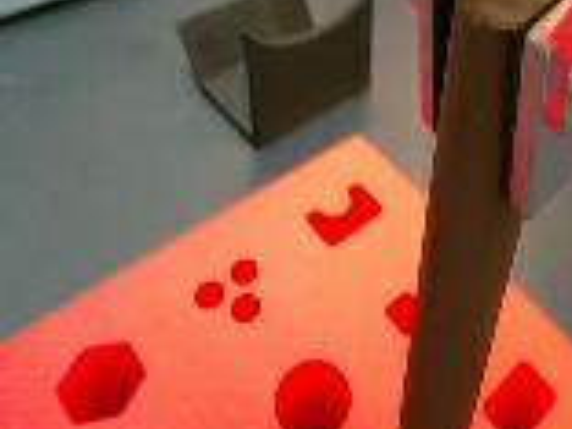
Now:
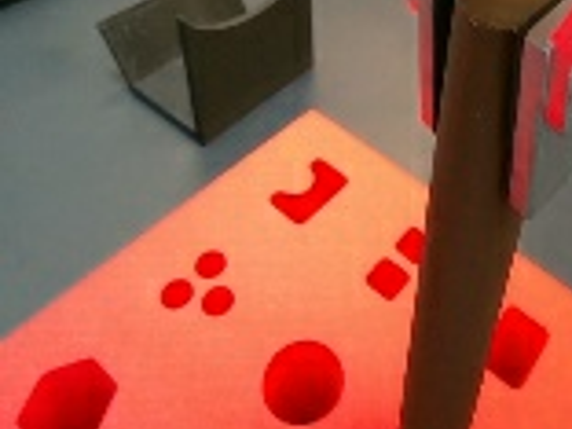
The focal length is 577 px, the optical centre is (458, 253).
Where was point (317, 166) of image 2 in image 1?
[354, 191]
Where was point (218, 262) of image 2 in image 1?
[251, 270]
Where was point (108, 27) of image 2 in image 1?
[185, 27]
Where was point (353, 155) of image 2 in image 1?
[391, 186]
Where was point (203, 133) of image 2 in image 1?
[259, 140]
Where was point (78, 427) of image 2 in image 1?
[107, 405]
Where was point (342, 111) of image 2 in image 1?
[391, 136]
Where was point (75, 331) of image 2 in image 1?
[116, 315]
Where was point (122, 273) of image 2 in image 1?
[164, 266]
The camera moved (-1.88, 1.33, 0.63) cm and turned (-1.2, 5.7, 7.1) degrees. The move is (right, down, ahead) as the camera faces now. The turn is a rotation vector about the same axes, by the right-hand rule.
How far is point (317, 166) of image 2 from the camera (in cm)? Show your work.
Match in image 1: (354, 191)
Lens distortion: small, but non-square pixels can throw off triangulation
Depth by eye ~ 34.6 cm
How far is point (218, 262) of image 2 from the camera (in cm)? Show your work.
Match in image 1: (251, 270)
Lens distortion: small
With the camera's turn undone = (251, 270) rotated by (1.2, -5.7, -7.1) degrees = (187, 289)
Parallax in x = 187 - 218 = -31 px
Pixels from centre = 187 - 458 = -271 px
Depth = (focal length * move right - pixels from centre * move ahead) / parallax = (577 * (-1.88) - (-271) * 0.63) / (-31) = (-1084.76 - (-170.73)) / (-31) = -914.03 / (-31) = 29.5 cm
